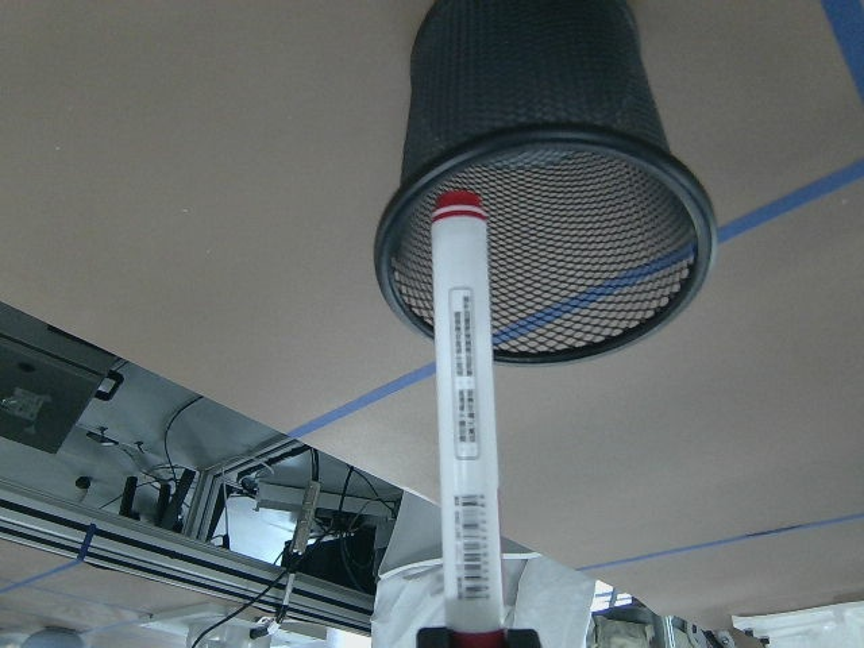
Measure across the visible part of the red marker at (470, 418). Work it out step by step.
Physical size: about 1.2 cm
Edges: (437, 420), (495, 418)
Size in the image = sqrt((495 - 437)^2 + (420 - 418)^2) = 58 px
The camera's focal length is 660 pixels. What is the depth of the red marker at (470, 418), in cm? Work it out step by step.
Distance = focal length * physical size / size in the image = 660 * 1.2 / 58 = 13.7 cm
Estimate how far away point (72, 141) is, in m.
0.25
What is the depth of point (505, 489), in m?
0.53
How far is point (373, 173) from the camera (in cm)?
26.0
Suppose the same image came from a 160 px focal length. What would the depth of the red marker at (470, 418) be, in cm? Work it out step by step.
Distance = focal length * physical size / size in the image = 160 * 1.2 / 58 = 3.3 cm
